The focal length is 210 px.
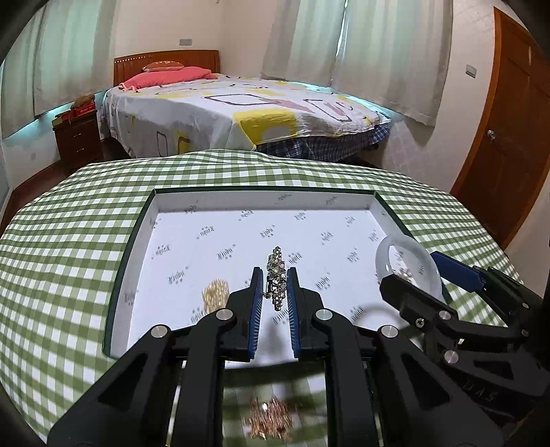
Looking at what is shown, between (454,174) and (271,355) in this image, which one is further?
(454,174)

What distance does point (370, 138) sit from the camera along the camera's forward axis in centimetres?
122.1

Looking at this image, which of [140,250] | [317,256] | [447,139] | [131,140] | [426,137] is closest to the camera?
[140,250]

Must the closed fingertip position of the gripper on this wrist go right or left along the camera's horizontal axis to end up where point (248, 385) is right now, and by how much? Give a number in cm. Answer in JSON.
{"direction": "left", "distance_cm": 2.1}

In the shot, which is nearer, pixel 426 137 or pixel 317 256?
pixel 317 256

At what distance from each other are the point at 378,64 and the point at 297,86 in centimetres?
69.5

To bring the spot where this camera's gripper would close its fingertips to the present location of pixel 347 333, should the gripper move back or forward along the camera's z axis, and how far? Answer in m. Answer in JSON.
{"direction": "back", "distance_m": 0.064}

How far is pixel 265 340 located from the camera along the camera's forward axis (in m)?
0.160

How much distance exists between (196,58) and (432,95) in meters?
2.515

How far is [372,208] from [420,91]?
57.59 inches

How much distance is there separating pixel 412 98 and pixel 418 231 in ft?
4.720

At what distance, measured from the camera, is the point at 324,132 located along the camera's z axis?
74.6 cm

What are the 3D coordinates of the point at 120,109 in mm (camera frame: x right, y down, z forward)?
(-1017, -740, 971)

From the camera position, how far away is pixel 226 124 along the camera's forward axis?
45.4cm

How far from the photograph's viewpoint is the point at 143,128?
77.2 cm

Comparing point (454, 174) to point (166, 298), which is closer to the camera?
point (166, 298)

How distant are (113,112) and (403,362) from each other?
1.855m

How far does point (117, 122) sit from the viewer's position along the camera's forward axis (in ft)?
3.538

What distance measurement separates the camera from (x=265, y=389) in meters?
0.128

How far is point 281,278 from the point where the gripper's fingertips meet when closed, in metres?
0.006

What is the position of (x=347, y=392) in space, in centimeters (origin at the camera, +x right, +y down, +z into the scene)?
(2.0, 4.7, 4.2)

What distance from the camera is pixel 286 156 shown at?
0.617 metres

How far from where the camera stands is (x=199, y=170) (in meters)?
0.355

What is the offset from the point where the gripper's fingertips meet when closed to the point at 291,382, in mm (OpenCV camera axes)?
(13, 94, 4)

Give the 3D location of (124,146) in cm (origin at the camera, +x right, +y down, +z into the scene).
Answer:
(-102.7, -51.2, 111.7)

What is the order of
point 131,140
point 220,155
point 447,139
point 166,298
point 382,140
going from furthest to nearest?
point 382,140
point 447,139
point 131,140
point 220,155
point 166,298

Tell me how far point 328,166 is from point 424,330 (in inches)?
17.83
